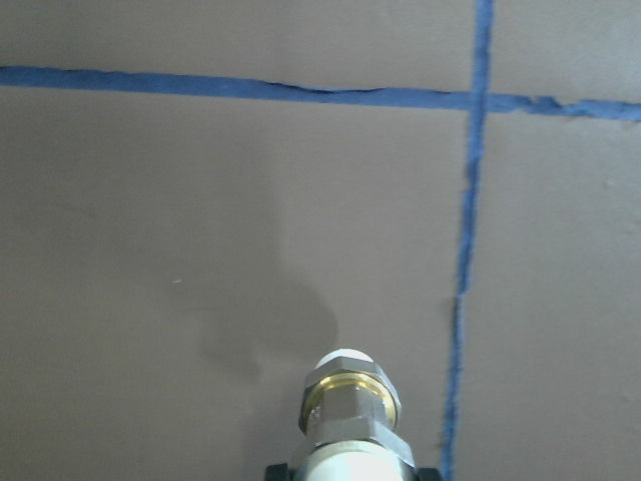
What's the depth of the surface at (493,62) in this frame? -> Roughly 25.2cm.
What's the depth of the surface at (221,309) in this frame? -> Roughly 24.8cm.
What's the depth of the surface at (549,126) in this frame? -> Roughly 25.8cm.
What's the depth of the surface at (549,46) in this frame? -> Roughly 25.5cm.
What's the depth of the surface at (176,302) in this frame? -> Roughly 24.6cm.
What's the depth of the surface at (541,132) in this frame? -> Roughly 25.8cm.
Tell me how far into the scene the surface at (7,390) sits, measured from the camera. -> Roughly 24.0cm.
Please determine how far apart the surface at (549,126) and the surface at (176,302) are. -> Roughly 22.5cm.
